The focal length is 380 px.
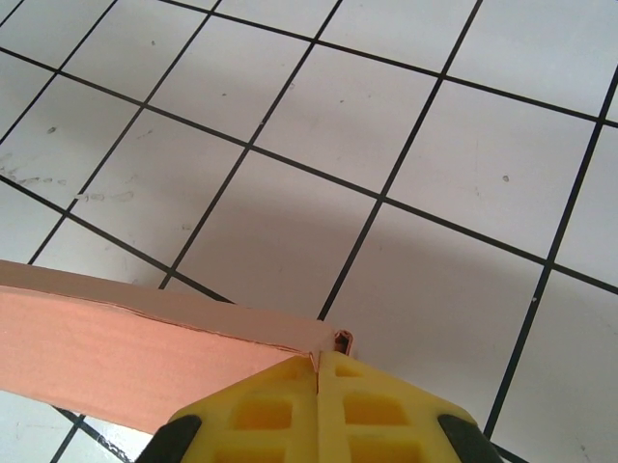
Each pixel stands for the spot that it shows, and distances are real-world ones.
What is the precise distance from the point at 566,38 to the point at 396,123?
12.9 cm

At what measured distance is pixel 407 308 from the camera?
21.2 centimetres

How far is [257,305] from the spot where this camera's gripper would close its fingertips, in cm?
13.8

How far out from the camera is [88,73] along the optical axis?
318mm

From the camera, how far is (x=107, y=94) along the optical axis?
307 mm

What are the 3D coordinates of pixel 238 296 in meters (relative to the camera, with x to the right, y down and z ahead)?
(-0.042, 0.037, 0.231)

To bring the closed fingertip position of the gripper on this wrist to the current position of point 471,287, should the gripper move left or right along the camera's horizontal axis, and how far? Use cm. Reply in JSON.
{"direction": "right", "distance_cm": 8.8}

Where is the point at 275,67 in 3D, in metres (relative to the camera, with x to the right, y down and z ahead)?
(-0.025, -0.127, 0.287)

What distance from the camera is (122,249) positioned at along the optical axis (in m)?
0.255

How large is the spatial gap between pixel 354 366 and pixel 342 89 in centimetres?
23.0

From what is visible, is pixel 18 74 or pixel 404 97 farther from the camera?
pixel 18 74

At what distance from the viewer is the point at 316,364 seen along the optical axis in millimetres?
83

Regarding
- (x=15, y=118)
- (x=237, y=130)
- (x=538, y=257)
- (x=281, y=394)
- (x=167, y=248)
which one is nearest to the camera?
(x=281, y=394)

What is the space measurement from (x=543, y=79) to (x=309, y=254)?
0.626 ft

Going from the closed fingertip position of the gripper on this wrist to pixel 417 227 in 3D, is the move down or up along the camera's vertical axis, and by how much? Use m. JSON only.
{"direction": "up", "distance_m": 0.039}

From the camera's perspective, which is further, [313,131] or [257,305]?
[313,131]

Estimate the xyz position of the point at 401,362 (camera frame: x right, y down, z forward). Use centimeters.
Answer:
(4.9, 6.8, 20.4)

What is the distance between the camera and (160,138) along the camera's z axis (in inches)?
11.10

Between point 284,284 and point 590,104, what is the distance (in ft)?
0.723

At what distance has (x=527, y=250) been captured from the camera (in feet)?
0.697

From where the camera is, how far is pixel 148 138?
284mm

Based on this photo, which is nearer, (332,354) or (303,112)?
(332,354)

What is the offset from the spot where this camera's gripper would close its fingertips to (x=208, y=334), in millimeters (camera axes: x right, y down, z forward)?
(-28, -9, 4)

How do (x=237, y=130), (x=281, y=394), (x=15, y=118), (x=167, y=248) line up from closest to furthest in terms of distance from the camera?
(x=281, y=394) < (x=167, y=248) < (x=237, y=130) < (x=15, y=118)

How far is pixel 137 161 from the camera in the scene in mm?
278

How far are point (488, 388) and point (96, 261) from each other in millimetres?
250

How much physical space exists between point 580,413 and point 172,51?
0.363m
